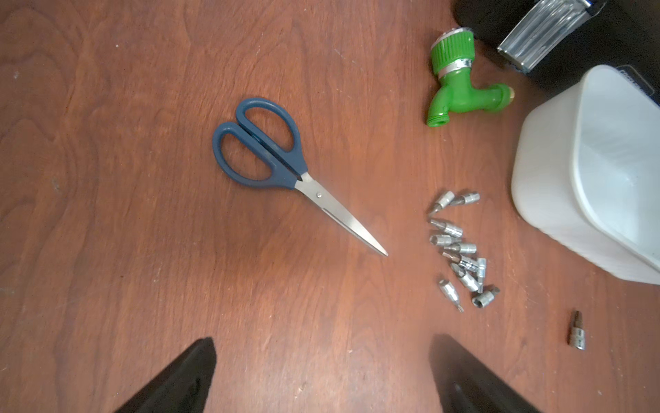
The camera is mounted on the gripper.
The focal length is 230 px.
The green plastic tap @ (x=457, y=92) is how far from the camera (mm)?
approx. 225 millimeters
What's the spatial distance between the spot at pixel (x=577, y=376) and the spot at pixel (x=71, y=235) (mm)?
approx. 485 millimeters
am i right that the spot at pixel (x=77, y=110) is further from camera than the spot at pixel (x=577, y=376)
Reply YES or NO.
NO
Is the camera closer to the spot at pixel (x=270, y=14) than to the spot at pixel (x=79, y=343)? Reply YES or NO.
NO
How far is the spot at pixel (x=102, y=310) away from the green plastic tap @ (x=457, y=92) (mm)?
approx. 328 millimeters
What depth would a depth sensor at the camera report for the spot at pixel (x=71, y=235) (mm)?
approx. 147 millimeters
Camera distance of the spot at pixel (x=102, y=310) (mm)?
approx. 147 millimeters
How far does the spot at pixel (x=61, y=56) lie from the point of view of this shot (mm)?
approx. 157 millimeters
